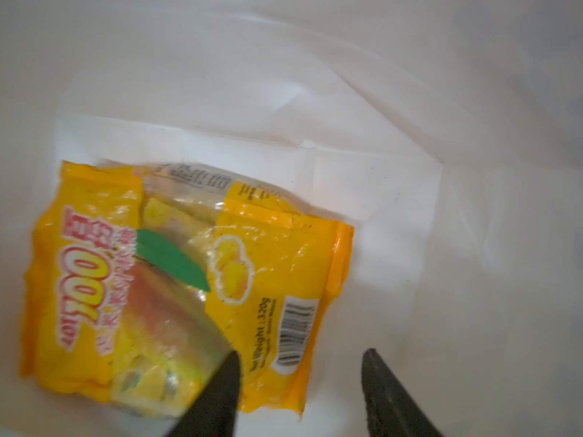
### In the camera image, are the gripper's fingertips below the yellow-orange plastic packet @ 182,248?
Yes.

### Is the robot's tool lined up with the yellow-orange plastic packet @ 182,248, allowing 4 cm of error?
No.

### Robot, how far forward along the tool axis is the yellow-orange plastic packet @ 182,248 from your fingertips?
It's 6.0 cm.

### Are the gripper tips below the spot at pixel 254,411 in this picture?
No.

